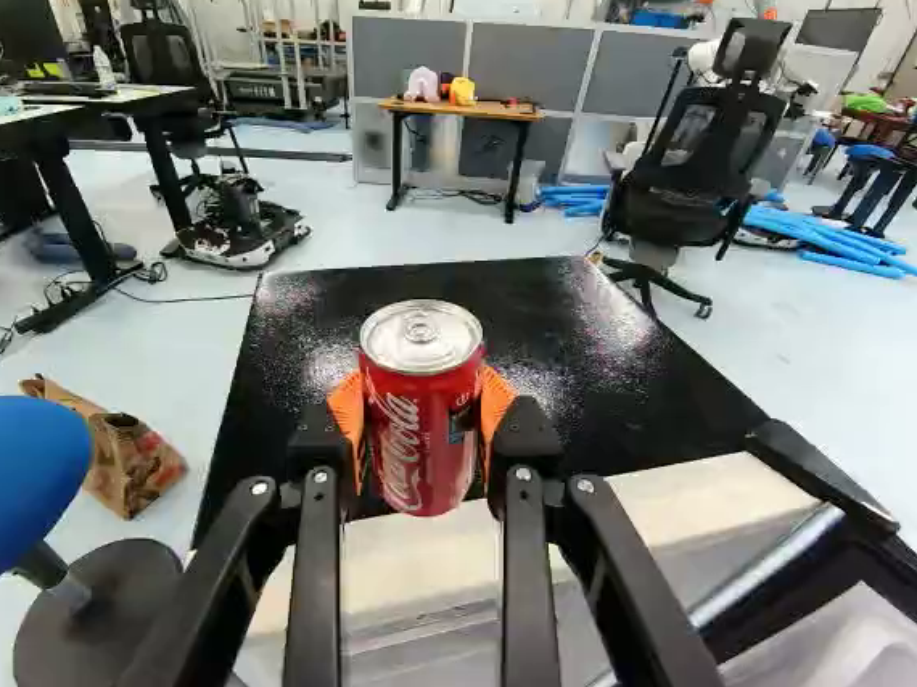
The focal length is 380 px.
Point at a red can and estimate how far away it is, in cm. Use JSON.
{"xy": [420, 431], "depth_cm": 16.7}
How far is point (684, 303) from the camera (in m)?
2.020
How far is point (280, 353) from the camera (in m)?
0.382
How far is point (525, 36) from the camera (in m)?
2.540
